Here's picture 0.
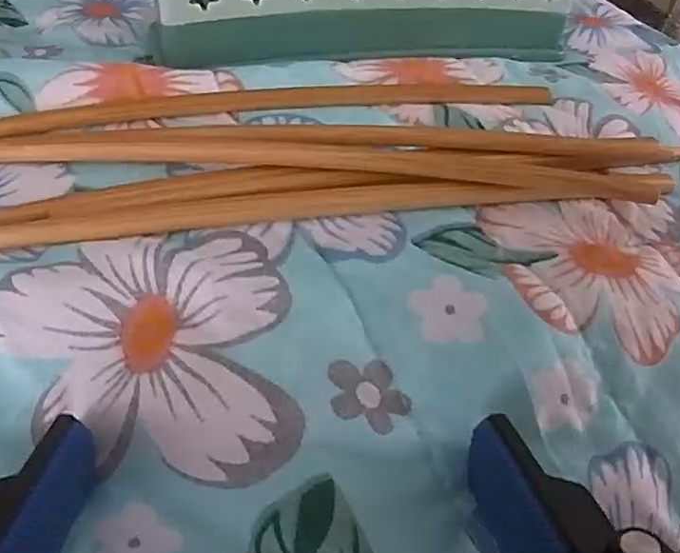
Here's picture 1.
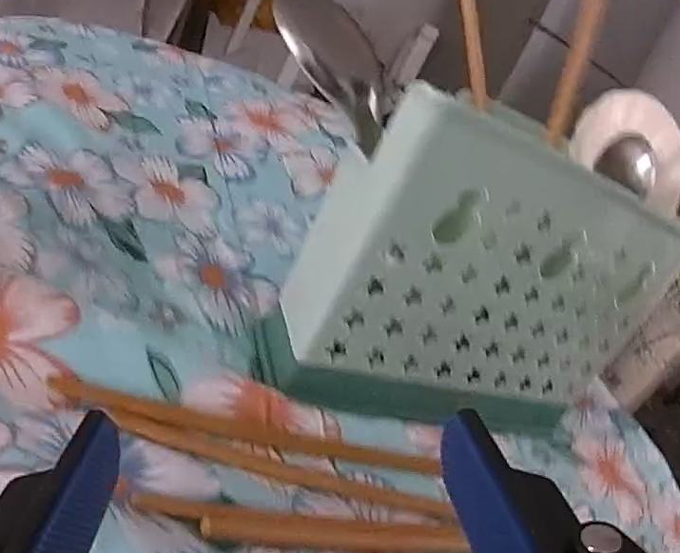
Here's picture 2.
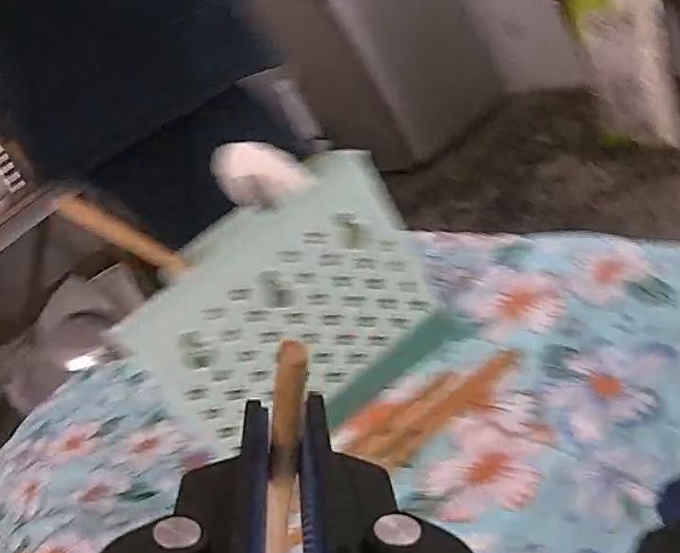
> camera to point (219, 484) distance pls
8.4 centimeters.
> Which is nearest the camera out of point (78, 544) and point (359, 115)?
Point (78, 544).
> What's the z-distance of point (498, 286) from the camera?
39.7 centimeters.
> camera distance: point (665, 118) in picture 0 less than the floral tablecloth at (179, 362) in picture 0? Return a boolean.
False
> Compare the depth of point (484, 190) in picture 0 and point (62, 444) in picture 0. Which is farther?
Point (484, 190) in picture 0.
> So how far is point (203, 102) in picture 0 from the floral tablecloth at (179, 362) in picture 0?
9.4 centimeters.
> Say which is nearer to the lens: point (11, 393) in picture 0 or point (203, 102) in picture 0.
Point (11, 393) in picture 0.
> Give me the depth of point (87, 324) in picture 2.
150.0 centimeters.
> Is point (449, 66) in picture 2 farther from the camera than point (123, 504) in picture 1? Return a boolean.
True
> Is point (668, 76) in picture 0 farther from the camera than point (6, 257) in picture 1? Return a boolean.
True
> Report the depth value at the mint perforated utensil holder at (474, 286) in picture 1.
23.3 centimeters.
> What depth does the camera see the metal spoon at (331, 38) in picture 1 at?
21.1 centimeters.
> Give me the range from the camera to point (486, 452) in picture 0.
10.4 centimeters.
